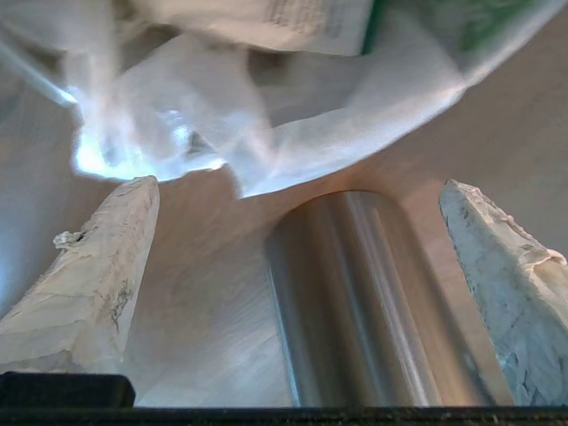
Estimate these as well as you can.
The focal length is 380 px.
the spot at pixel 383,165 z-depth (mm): 593
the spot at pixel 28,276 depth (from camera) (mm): 633
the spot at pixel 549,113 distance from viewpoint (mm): 576
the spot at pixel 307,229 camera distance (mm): 569
